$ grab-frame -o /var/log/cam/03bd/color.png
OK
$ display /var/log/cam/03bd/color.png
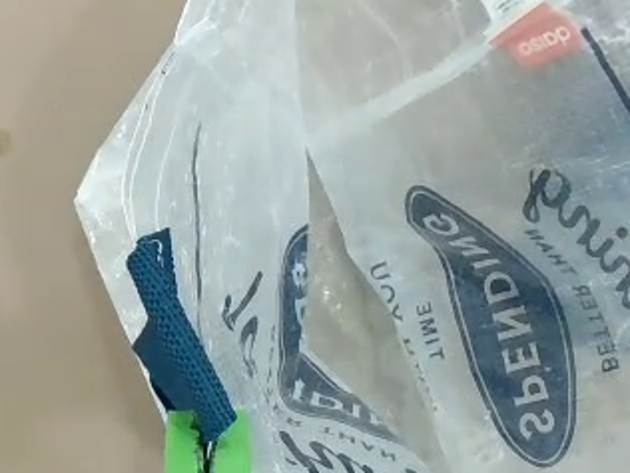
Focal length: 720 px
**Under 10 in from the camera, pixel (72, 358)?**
Nope.

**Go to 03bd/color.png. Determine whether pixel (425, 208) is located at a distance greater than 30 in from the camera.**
Nope.

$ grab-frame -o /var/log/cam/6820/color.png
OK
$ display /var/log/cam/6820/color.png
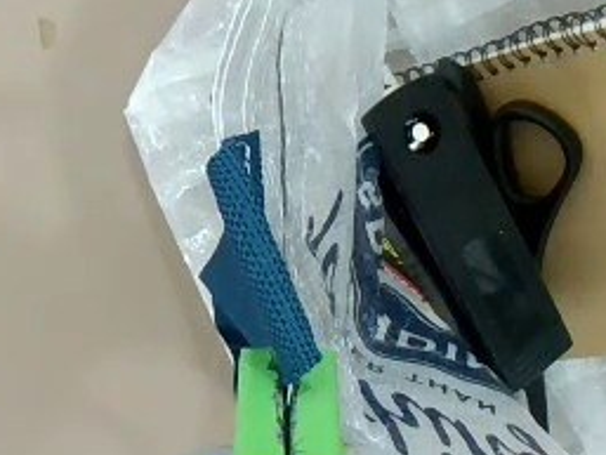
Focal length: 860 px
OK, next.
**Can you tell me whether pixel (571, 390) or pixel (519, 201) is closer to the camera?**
Pixel (519, 201).

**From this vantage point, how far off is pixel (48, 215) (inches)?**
13.9 in.

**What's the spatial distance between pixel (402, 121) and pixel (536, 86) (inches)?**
2.3 in.

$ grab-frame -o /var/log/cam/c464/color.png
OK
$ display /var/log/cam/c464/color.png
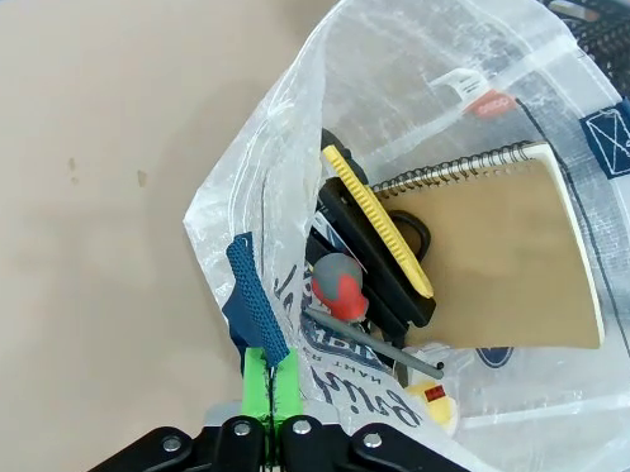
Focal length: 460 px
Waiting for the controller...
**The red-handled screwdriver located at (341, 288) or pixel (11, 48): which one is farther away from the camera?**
Pixel (11, 48).

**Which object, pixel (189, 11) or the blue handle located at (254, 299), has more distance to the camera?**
Pixel (189, 11).

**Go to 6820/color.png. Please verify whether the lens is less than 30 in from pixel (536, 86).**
Yep.

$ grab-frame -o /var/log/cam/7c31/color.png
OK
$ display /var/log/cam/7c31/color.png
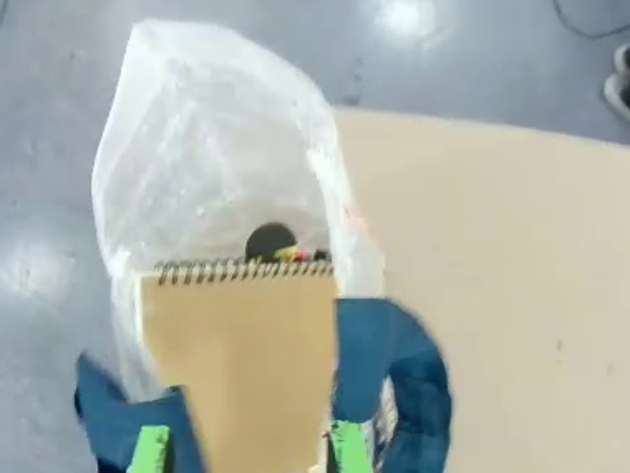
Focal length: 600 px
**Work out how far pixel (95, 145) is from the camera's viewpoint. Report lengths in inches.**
55.4 in.

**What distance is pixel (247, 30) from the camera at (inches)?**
54.5 in.

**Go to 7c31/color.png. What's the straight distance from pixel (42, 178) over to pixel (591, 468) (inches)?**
53.8 in.

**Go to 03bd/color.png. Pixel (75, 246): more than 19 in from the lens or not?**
Nope.

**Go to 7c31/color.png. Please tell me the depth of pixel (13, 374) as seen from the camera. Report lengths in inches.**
55.0 in.

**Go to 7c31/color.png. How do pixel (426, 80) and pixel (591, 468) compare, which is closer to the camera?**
Pixel (591, 468).

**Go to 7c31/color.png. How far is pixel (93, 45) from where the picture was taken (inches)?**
55.4 in.

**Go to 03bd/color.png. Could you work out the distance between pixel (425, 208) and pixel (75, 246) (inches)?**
6.8 in.

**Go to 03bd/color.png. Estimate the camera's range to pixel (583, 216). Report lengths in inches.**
10.5 in.

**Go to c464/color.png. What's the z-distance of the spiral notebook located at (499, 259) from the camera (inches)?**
10.5 in.

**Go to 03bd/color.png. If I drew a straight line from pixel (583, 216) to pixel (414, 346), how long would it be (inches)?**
4.5 in.

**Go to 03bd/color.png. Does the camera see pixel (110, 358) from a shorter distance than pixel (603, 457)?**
Nope.

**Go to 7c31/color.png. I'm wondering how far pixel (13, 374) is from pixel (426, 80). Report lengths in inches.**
49.9 in.

